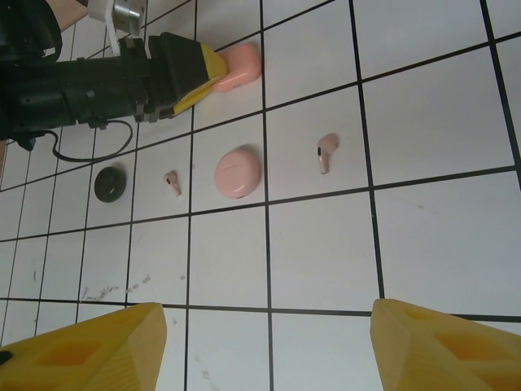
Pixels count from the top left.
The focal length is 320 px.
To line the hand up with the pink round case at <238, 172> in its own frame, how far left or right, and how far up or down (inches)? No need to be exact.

The sideways and vertical offset from the gripper's axis to the pink round case at <238, 172> is 1 in to the left and 2 in down.

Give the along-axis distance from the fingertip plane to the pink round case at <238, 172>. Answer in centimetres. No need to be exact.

23 cm.

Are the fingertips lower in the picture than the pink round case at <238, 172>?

Yep.

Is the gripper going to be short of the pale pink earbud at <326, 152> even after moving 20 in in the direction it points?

Nope.

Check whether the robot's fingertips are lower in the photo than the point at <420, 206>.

Yep.

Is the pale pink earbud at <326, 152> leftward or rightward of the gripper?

Pretty sure it's right.

